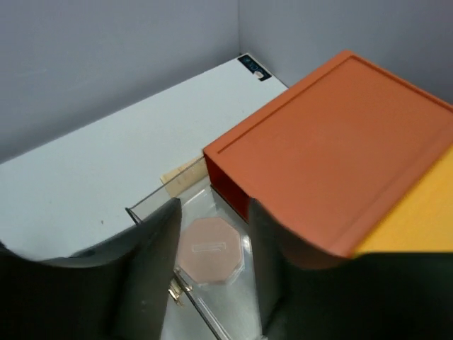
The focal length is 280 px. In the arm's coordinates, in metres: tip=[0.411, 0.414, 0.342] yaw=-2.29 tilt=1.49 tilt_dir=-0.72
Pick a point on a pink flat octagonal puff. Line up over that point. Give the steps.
Pink flat octagonal puff: pixel (210, 249)
Where the gripper would land: (221, 271)
Gap right in the image: about -0.011 m
Gap up in the image: about 0.020 m
Image right, in the arm's axes = (cos(yaw), sin(yaw)) = (cos(-2.29), sin(-2.29)) = (-0.659, -0.752)
Image up, in the arm's axes = (-sin(yaw), cos(yaw)) = (0.752, -0.659)
Move = gap right * image right + gap up * image up = -0.011 * (-0.659, -0.752) + 0.020 * (0.752, -0.659) = (0.022, -0.005) m
New position = tip + move = (0.411, 0.414) + (0.022, -0.005) = (0.433, 0.409) m
Distance to move = sqrt(0.022^2 + (-0.005)^2) = 0.023 m
Already lined up (within 0.02 m)? 0.023 >= 0.02, so no
